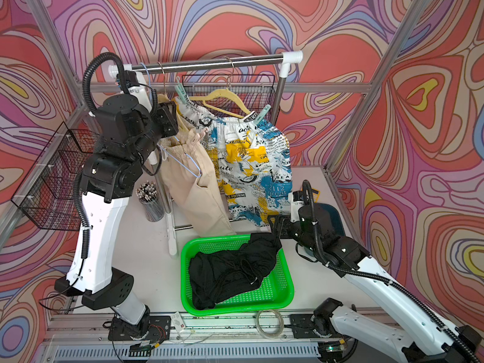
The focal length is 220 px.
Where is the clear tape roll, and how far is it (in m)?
(268, 335), 0.721 m
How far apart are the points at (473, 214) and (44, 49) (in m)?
1.353
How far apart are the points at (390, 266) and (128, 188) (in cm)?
97.8
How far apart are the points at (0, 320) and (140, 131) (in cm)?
64.3
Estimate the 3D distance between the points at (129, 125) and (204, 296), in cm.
63.5
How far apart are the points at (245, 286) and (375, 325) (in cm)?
37.8
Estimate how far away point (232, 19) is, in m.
0.765
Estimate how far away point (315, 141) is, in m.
1.143
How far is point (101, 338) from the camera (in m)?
0.731
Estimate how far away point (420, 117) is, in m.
0.716
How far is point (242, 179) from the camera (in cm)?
79.6
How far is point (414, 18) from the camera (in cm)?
71.9
